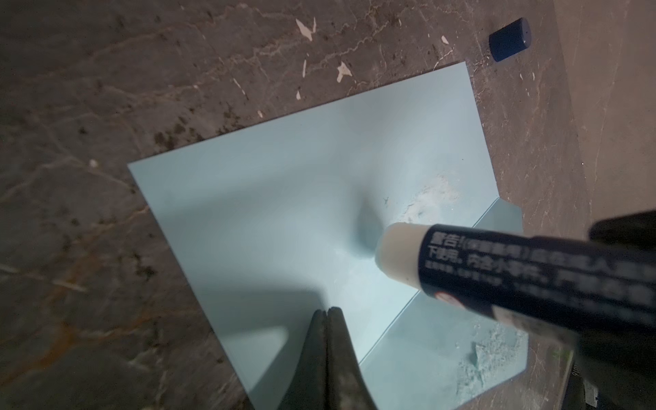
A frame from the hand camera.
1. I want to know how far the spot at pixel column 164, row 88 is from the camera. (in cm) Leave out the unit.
7.4
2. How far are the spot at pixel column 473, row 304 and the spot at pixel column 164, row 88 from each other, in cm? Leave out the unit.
11.4
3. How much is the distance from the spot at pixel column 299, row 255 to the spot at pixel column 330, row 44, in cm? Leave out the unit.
9.4
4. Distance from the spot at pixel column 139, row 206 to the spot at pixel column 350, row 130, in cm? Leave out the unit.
8.8
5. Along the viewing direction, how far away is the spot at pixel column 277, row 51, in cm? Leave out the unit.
9.6
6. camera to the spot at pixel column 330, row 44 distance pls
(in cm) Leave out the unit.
11.2
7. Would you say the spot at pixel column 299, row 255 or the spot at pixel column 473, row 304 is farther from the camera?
spot at pixel column 299, row 255
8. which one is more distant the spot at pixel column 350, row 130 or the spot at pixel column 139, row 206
spot at pixel column 350, row 130
